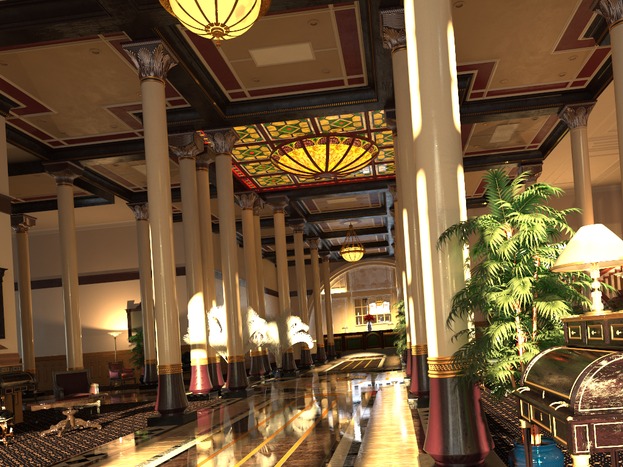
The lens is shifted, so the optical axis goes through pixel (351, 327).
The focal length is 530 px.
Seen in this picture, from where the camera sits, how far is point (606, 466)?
3.94 metres

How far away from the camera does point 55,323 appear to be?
2069 cm

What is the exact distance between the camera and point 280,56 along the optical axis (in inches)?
371

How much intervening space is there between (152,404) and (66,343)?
10.2 feet

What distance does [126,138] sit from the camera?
12412 millimetres

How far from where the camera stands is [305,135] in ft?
42.7

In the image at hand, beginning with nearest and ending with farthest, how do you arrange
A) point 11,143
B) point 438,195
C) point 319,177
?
point 438,195 → point 11,143 → point 319,177

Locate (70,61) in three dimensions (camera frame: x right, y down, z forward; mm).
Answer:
(-4898, -4548, 9039)

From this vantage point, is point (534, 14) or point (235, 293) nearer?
point (534, 14)

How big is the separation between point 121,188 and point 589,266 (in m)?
16.1

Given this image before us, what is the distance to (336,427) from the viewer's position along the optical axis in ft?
21.7

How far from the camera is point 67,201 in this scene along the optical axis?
12.8 meters

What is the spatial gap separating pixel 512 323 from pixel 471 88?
31.0ft

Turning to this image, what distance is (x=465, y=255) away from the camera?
3.80 metres

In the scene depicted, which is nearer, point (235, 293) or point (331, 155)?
point (235, 293)

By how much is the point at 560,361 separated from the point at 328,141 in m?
11.8

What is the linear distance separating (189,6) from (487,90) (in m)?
7.75

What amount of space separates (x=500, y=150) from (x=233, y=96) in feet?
26.8

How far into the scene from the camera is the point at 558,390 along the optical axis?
2178mm

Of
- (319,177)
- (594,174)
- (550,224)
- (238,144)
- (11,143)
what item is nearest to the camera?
(550,224)

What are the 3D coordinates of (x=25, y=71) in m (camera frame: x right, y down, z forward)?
(-5.78, -4.47, 9.23)

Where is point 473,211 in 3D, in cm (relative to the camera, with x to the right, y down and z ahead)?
(489, -479, 2178)

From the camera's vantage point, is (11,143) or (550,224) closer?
(550,224)
